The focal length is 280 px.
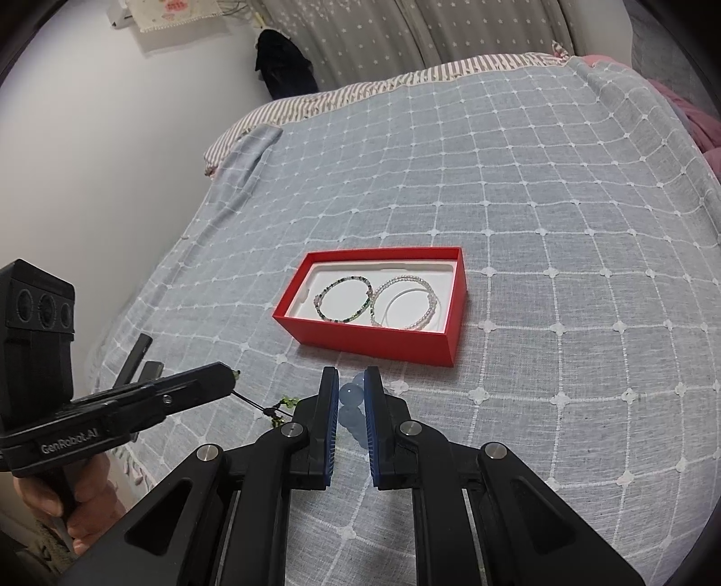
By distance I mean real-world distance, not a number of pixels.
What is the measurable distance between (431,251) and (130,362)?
2.170 feet

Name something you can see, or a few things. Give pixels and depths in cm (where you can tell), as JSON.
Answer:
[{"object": "red box", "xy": [374, 338], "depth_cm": 24.2}, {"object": "pale blue bead bracelet", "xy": [351, 392]}, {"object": "green-bead strand", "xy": [282, 405]}]

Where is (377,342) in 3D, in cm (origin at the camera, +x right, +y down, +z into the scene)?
(2.2, 3.4, 24.7)

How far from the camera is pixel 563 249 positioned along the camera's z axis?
25.7cm

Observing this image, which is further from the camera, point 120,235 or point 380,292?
point 120,235

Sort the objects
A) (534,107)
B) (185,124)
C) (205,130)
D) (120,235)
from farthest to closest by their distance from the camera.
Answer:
(205,130), (185,124), (120,235), (534,107)

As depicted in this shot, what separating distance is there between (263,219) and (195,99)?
177.7cm

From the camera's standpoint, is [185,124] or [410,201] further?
[185,124]

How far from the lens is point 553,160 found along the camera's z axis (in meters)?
0.367

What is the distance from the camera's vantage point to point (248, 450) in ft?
0.229

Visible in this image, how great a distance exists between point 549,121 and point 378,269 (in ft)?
1.839

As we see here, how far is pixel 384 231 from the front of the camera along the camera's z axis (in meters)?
0.401

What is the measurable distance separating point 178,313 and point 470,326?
22.06 inches

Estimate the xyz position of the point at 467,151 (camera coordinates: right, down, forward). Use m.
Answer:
(0.240, -0.319, 0.480)

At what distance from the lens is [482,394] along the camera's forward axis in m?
0.208

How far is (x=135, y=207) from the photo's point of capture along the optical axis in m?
1.202

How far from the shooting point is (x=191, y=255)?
674 millimetres

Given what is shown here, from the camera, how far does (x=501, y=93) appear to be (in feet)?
1.540
